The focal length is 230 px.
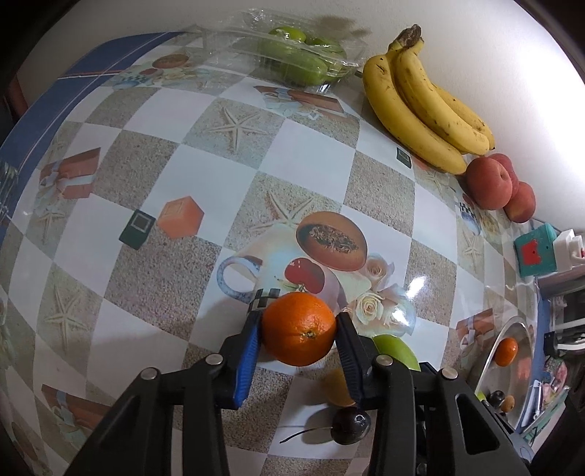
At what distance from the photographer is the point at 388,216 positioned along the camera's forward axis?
0.546 feet

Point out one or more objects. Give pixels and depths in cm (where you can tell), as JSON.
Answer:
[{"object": "orange", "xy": [298, 330], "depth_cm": 9.9}, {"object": "clear plastic box", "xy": [293, 59]}]

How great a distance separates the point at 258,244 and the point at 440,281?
15.6 centimetres

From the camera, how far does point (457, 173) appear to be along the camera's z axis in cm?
20.2

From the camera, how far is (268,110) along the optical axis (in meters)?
0.163

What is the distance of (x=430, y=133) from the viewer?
0.586 feet

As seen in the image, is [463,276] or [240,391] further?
[463,276]

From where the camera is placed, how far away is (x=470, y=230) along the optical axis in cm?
20.1

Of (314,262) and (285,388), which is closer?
(285,388)

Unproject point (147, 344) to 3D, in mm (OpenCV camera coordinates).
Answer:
(-88, 51, 104)

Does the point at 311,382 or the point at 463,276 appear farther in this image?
the point at 463,276

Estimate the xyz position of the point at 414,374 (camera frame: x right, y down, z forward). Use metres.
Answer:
(0.047, 0.046, 0.071)

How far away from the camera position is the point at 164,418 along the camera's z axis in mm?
52

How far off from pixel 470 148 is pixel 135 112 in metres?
0.344

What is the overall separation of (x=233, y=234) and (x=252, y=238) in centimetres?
1.2

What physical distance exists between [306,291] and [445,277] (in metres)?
0.133

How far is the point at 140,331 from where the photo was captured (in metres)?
0.105

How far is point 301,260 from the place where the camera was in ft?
0.464
